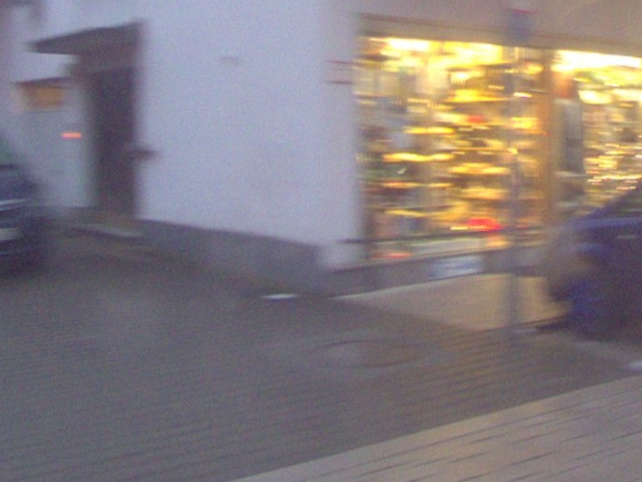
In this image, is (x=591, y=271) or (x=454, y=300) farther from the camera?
(x=454, y=300)

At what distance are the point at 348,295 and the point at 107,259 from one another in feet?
11.3

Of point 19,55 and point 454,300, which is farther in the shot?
point 19,55

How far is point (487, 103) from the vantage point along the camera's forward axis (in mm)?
11885

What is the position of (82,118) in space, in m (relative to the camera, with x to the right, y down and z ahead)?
(-3.36, -1.70, 13.74)

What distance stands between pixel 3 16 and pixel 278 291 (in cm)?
971

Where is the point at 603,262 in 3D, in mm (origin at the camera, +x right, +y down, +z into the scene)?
(2168, 168, 6960)

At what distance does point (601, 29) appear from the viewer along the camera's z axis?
1087cm

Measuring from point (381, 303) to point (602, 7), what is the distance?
16.7ft

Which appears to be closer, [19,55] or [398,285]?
[398,285]

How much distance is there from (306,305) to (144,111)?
4.59m

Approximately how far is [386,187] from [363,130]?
27.2 inches

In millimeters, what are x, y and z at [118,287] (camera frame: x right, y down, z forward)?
(-1858, 401, 9110)

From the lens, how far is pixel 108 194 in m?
13.7

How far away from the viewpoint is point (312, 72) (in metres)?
8.88

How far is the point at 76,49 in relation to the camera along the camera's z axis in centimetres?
1352

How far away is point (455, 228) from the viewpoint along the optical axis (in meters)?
9.92

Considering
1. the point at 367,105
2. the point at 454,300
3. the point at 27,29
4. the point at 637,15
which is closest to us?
the point at 454,300

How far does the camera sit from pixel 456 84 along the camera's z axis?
40.9 ft

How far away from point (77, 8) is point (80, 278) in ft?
17.9

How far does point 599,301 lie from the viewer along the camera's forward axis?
6.94 meters

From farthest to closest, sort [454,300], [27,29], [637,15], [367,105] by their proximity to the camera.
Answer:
[27,29], [637,15], [367,105], [454,300]

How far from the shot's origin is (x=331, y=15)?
28.3ft
